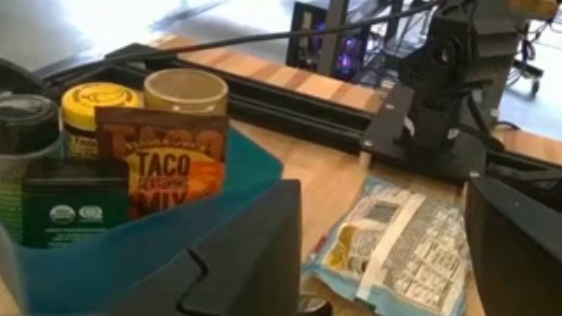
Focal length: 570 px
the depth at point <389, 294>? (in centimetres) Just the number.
38.1

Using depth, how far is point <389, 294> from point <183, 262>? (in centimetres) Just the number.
32.9

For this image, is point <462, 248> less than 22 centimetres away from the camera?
No.

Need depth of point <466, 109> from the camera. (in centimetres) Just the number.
57.4

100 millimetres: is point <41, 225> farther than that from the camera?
Yes.

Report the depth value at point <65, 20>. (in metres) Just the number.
3.355

